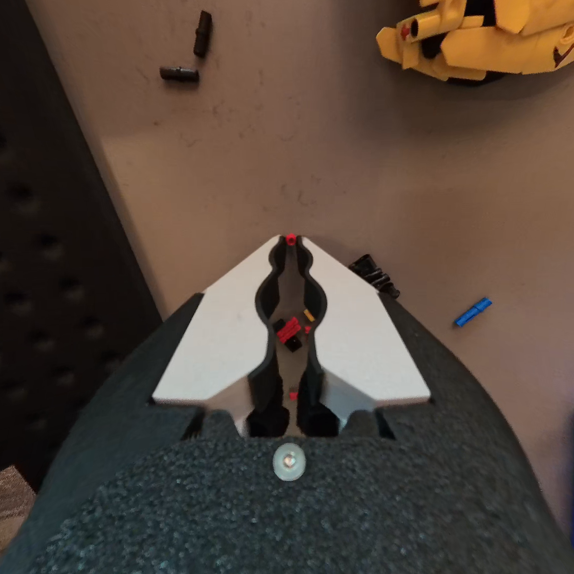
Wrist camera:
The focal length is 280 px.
How much farther into the scene does the blue pin near (472, 312) lie than the counter near (286, 159)?
1) 1.4 cm 2) 3.1 cm
Answer: 2)
What's the distance to the surface at (43, 439) from the camera position?
1) 16.4 cm 2) 3.5 cm 3) 7.6 cm
Answer: 1)
Assess if the surface at (184, 51) is at a larger distance from the camera than the surface at (381, 269).
1) Yes 2) No
Answer: 2)
How much distance separates the camera from the surface at (188, 82)?
1) 5.8 cm 2) 12.6 cm
Answer: 2)
Could you estimate how far the surface at (512, 106) is from the camera?
1) 7.3 cm 2) 24.2 cm 3) 44.0 cm 4) 13.3 cm
Answer: 4)
What distance is there between the surface at (512, 106) and the counter near (286, 159)?
1) 6.5 cm 2) 11.9 cm
Answer: 2)
How far away does the surface at (180, 187) sit from the point where this was shot?
1) 14.3 cm 2) 2.9 cm 3) 8.5 cm 4) 5.0 cm
Answer: 1)
